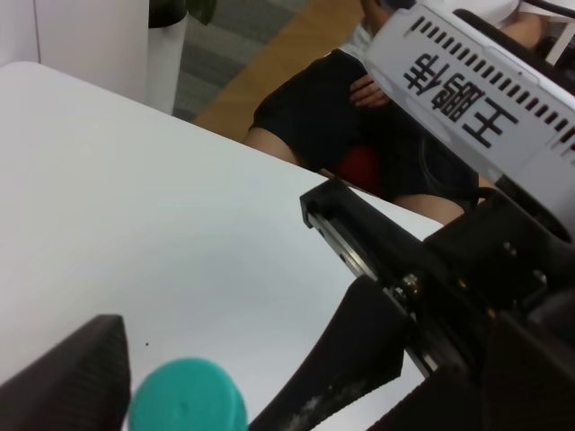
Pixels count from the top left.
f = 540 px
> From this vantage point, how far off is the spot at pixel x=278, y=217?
I'd estimate 49.6 centimeters.
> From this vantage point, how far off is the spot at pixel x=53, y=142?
I'd estimate 47.9 centimeters.
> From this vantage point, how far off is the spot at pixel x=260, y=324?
I'd estimate 40.2 centimeters.
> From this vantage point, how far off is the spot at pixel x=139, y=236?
I'd estimate 42.9 centimeters.
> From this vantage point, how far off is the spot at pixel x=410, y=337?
I'd estimate 17.2 centimeters.
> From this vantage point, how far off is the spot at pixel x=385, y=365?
I'd estimate 16.9 centimeters.
